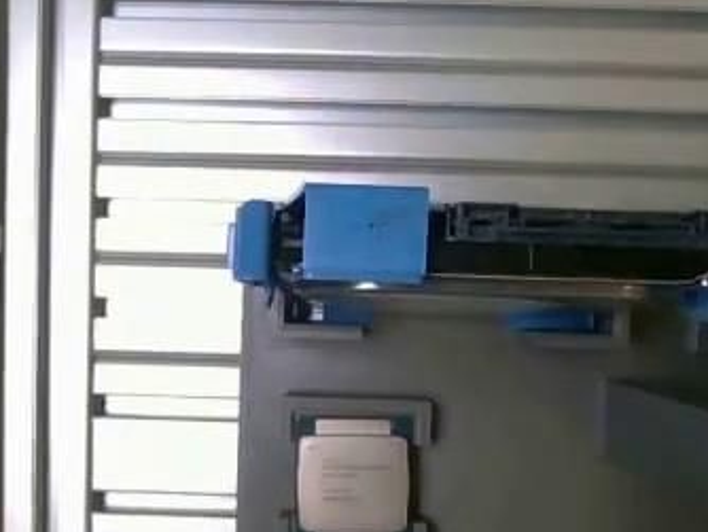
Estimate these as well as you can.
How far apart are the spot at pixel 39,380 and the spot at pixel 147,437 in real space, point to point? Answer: 50mm
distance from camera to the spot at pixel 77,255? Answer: 338mm
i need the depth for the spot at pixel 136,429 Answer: 335mm
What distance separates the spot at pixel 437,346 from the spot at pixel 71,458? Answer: 156mm
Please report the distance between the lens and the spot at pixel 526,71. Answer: 340mm
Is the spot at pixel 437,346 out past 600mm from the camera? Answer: No
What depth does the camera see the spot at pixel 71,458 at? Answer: 334mm
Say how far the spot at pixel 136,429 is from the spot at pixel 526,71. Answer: 213mm
